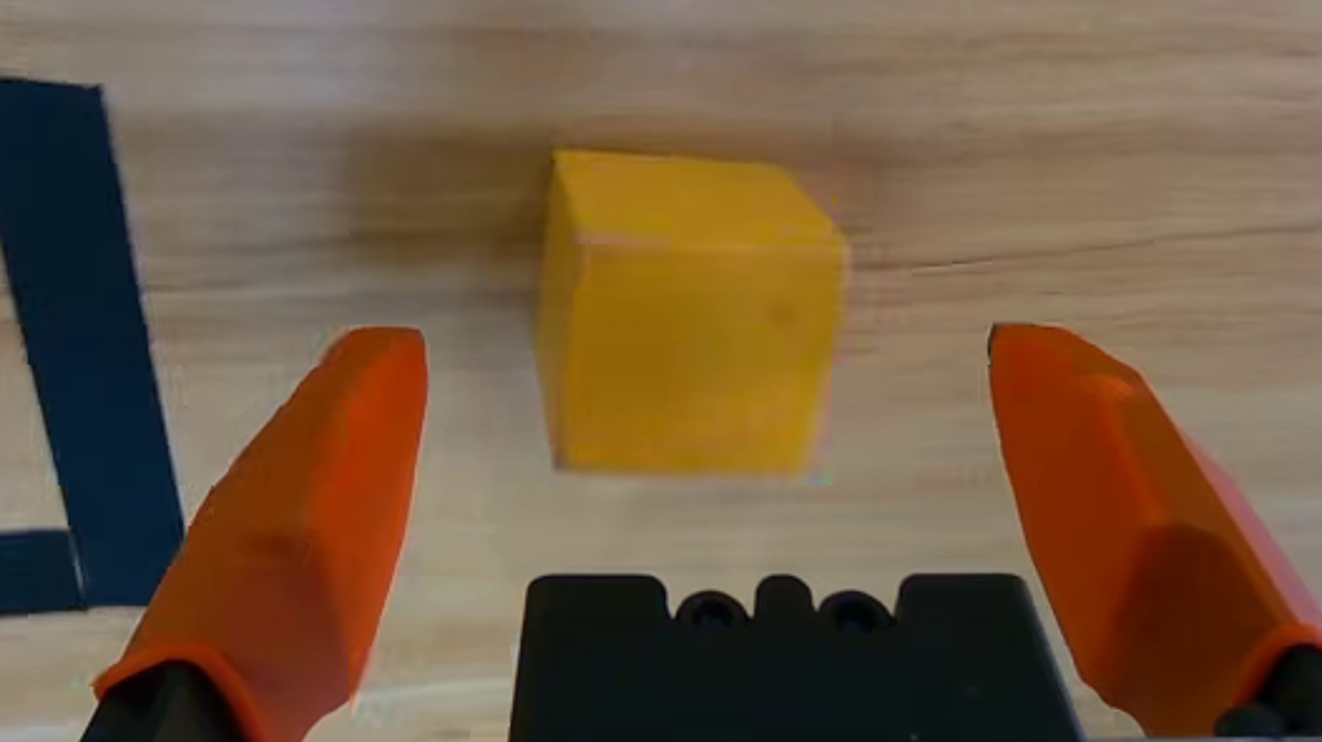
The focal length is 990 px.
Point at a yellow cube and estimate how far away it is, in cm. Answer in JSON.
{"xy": [689, 310], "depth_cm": 13.6}
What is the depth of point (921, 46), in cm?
17.2
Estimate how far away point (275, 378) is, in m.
0.18
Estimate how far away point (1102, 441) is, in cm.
11.7
